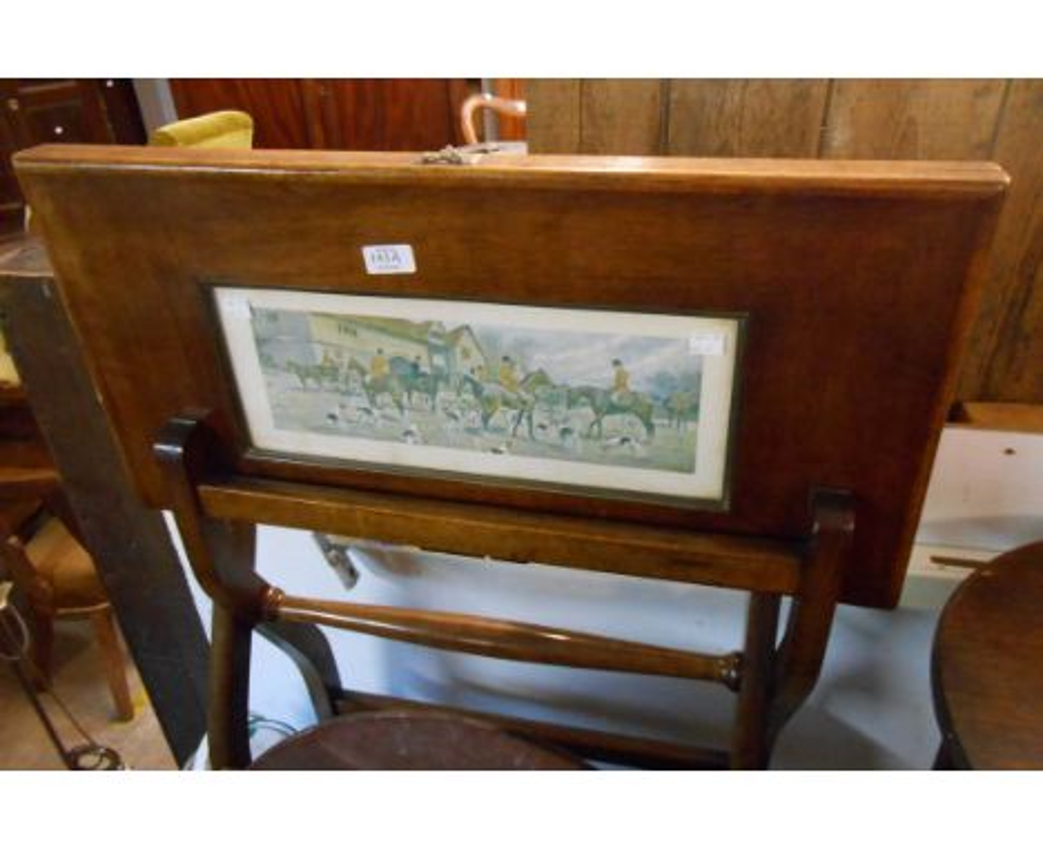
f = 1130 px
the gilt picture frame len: 0.400 m.
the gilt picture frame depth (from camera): 0.885 m.
